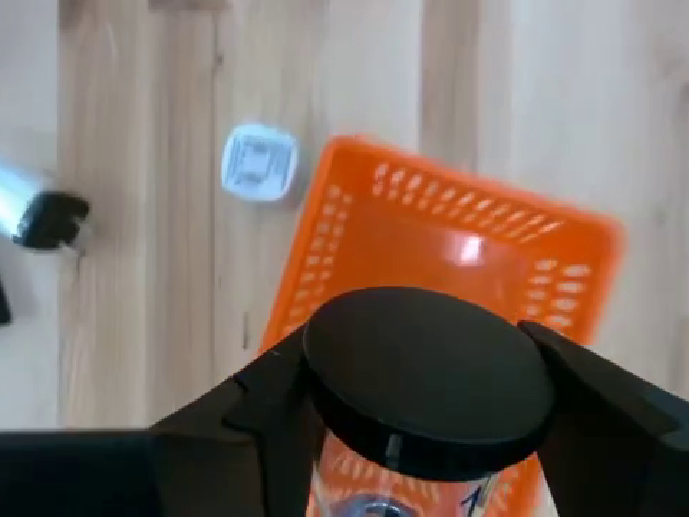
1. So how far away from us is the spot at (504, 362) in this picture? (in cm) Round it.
8 cm
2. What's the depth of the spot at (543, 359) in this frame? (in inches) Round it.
3 in
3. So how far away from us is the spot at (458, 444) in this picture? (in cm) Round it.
7 cm
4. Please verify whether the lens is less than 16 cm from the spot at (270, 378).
yes
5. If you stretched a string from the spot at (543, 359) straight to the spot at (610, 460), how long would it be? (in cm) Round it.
2 cm
